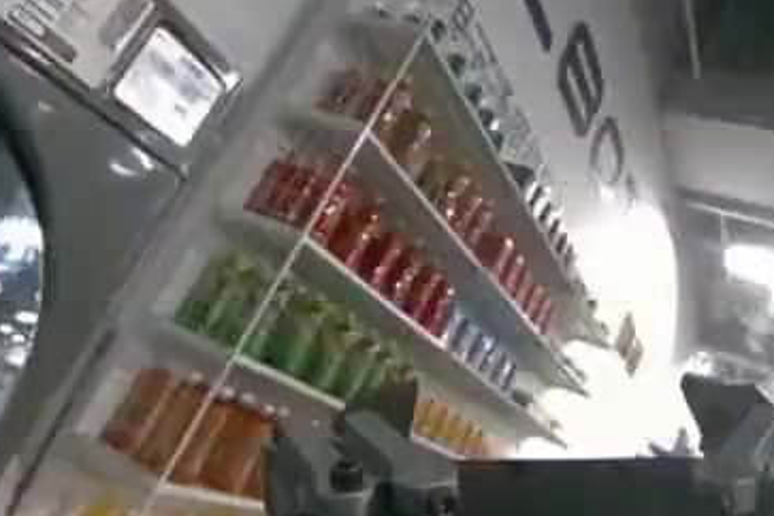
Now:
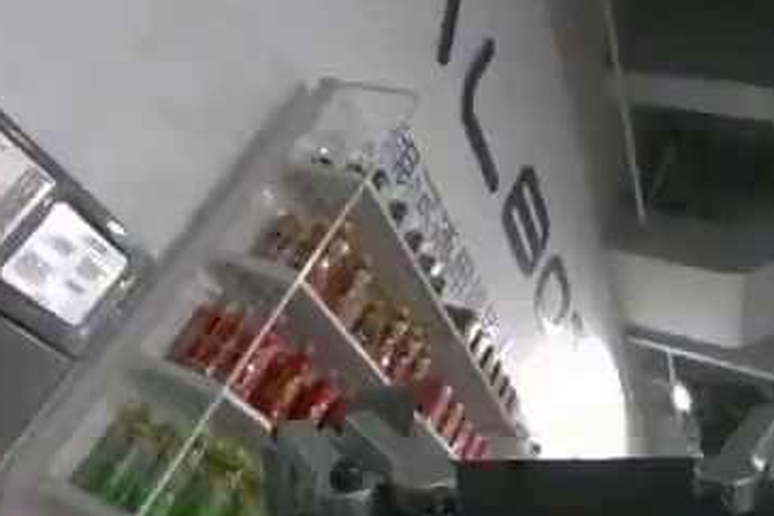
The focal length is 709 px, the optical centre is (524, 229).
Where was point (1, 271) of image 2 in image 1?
[115, 90]
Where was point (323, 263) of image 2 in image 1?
[386, 115]
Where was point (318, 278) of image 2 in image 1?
[383, 131]
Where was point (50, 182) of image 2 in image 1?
[150, 4]
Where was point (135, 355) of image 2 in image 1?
[218, 205]
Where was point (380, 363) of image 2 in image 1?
[445, 215]
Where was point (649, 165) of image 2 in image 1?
[707, 20]
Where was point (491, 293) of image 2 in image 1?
[546, 153]
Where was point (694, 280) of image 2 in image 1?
[751, 140]
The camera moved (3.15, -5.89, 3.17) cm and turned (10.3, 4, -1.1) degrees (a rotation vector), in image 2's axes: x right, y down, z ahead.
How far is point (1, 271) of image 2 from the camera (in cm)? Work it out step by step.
Match in image 1: (115, 90)
Lens distortion: too large to triangulate
Depth ≈ 62.9 cm
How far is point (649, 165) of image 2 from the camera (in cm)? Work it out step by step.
Match in image 1: (707, 20)
Lens distortion: small
With the camera's turn undone = (707, 20) rotated by (-10.3, -4, 1.1) degrees = (652, 158)
Parallax in y = 158 - 165 = -7 px, too small to triangulate
Depth ≈ 541.7 cm
